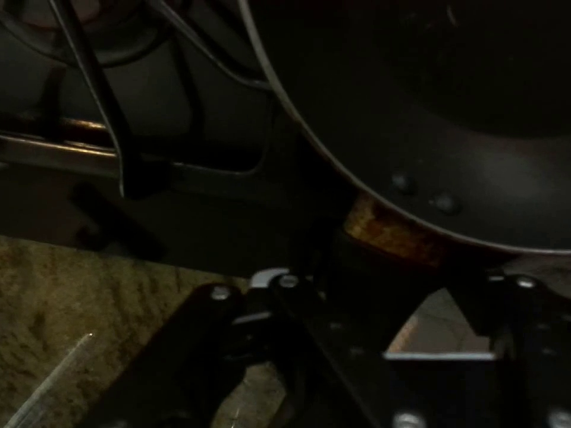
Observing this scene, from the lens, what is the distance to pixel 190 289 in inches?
11.25

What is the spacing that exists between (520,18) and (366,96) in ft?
0.20

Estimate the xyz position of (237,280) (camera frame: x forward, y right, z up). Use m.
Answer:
(0.278, -0.030, -0.043)

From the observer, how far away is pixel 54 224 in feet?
0.90

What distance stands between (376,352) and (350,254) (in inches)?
2.30

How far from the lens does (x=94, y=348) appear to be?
1.034 feet

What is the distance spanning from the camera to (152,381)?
87 millimetres

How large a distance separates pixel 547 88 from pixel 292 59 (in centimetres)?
9.4

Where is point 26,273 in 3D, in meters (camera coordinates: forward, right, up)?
(0.298, -0.174, -0.040)

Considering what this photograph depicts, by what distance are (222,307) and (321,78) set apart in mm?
77

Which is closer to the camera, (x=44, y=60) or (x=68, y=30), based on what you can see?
(x=68, y=30)

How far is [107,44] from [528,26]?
0.614 ft

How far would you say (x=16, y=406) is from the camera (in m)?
0.35

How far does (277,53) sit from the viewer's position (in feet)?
0.42

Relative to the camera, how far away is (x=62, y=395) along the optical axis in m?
0.34

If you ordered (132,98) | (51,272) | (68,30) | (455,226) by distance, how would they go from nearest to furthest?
(455,226) < (68,30) < (132,98) < (51,272)

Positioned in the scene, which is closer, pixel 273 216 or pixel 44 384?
pixel 273 216

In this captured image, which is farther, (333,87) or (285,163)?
(285,163)

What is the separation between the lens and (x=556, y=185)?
152 millimetres

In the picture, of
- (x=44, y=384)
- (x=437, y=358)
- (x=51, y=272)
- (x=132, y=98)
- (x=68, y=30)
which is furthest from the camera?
(x=44, y=384)

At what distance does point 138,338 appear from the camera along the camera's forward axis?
1.006 ft

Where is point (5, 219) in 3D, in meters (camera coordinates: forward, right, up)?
(0.279, -0.175, -0.004)

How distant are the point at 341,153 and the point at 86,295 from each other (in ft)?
0.77
